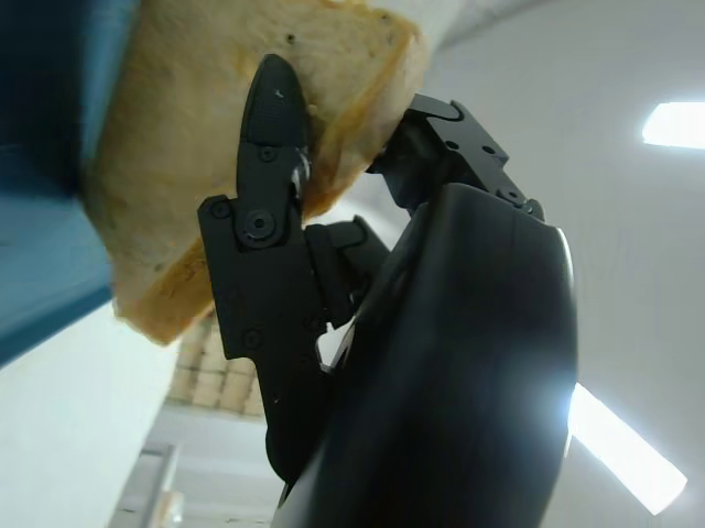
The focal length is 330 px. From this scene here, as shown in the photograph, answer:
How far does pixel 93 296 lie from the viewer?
22.9 cm

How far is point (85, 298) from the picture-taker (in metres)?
0.221

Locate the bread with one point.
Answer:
(188,198)

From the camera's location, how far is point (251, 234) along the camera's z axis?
7.7cm

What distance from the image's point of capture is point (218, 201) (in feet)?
0.259

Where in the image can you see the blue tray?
(44, 165)

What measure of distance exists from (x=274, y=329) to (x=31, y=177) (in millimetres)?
133

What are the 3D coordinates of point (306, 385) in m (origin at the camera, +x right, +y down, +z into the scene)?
(-0.007, 0.028, 0.073)

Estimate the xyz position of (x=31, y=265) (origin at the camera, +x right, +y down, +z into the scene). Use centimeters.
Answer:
(-14.6, 0.3, 15.3)

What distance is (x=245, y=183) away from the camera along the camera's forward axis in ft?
0.262

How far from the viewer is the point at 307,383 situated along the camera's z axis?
7.3 cm

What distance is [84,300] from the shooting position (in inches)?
8.62

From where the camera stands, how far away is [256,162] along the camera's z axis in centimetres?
8.2
